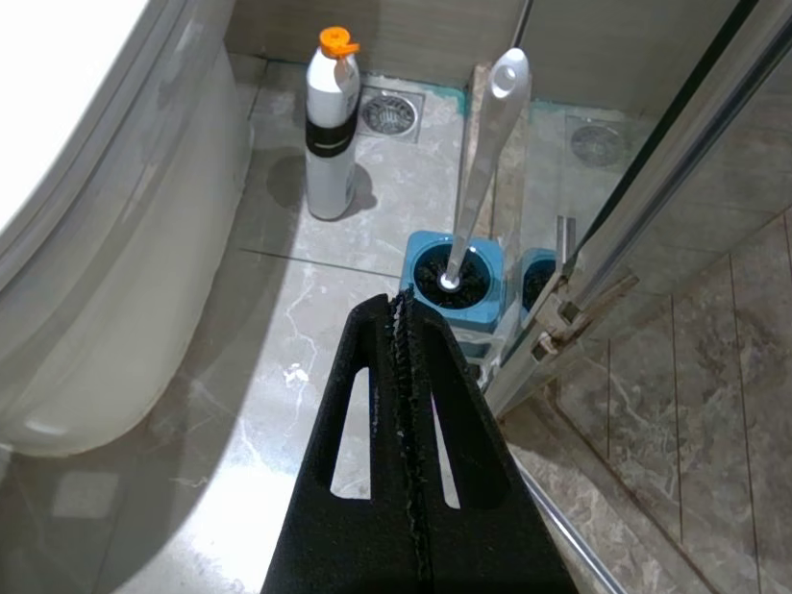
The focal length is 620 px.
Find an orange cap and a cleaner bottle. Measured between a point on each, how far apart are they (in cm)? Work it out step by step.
Orange cap: at (335, 37), depth ≈ 62.0 cm
Cleaner bottle: at (332, 107), depth ≈ 67.6 cm
Difference in the image plane ≈ 5.0 cm
Depth difference = 67.6 − 62.0 = 5.6 cm
Straight-line distance = √(difference in the image plane² + depth difference²) = √(5.0² + 5.6²) = 7.5 cm
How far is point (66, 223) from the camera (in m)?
0.376
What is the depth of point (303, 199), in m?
0.864
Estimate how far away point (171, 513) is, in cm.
69.3
